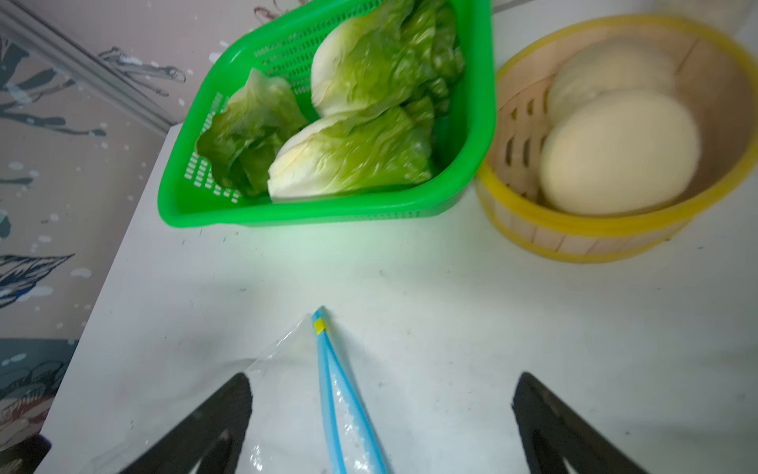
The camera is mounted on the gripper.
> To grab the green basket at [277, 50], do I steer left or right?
left
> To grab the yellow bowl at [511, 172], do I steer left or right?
right
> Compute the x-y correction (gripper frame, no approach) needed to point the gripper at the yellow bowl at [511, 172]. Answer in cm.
11.1 centimeters to the right, 3.0 centimeters up
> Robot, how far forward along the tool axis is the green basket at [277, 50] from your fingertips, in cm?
approx. 36.3 centimeters
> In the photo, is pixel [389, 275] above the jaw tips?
yes
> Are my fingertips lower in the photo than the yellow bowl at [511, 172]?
yes
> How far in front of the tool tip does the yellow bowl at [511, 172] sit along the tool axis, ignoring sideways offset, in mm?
approx. 166 millimeters
